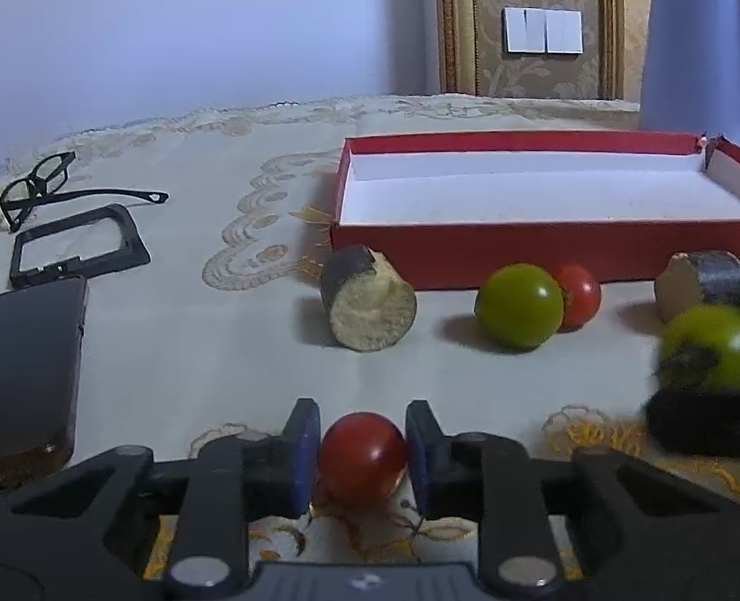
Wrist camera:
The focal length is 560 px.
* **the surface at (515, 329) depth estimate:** 20.9 cm
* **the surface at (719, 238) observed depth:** 24.5 cm
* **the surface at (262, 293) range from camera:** 26.9 cm
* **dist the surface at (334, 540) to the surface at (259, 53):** 102.3 cm
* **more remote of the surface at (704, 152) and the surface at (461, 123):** the surface at (461, 123)
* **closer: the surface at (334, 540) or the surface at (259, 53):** the surface at (334, 540)
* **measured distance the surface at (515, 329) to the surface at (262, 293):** 12.5 cm
